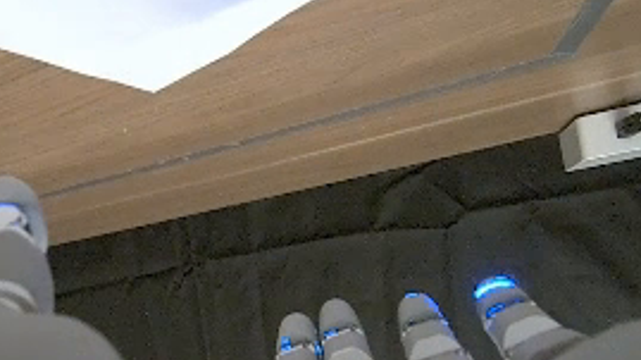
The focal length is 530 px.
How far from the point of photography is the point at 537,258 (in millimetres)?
792

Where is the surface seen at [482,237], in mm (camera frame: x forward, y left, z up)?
(803, -218, -80)

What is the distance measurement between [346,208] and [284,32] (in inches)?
20.47

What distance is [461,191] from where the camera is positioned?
2.663 ft

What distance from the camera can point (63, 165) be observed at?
1.487 ft

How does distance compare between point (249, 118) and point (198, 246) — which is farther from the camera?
point (198, 246)

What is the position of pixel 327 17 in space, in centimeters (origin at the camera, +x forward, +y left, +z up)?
(32.2, 0.0, 8.1)

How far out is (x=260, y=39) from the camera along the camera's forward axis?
32.4 cm

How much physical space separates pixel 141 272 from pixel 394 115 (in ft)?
1.774

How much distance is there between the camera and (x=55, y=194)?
53.8cm

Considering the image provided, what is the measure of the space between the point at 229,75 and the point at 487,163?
21.01 inches

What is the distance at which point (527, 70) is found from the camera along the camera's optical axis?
48.2 cm

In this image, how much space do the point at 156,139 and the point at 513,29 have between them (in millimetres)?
270

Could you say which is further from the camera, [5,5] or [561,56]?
[561,56]

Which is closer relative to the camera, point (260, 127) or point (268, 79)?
point (268, 79)

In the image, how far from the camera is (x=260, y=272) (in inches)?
33.02

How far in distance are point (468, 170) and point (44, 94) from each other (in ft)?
2.031

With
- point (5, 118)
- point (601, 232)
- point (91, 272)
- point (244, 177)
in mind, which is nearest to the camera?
point (5, 118)

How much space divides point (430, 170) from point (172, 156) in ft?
1.426

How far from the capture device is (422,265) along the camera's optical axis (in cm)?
81.0

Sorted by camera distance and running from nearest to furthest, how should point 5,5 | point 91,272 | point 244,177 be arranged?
point 5,5
point 244,177
point 91,272

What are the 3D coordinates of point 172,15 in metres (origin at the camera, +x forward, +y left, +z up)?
(0.275, 0.077, 0.076)

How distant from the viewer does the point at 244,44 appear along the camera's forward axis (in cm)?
32.4
